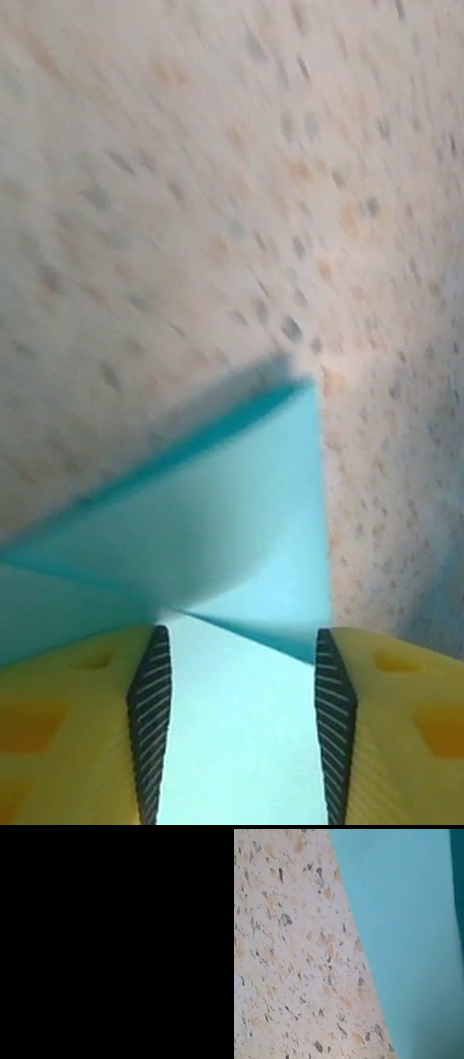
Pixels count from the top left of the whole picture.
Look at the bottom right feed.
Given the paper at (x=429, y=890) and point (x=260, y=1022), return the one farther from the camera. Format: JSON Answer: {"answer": "point (x=260, y=1022)"}
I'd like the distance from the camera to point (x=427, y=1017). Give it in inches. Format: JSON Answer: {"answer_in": 2.9}
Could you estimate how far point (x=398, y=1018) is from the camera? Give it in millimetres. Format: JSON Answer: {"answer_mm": 80}
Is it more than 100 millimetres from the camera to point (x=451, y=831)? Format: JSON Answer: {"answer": false}
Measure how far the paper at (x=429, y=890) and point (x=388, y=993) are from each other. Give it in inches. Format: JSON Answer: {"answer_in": 0.9}
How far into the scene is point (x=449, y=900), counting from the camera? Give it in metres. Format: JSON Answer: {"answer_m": 0.064}
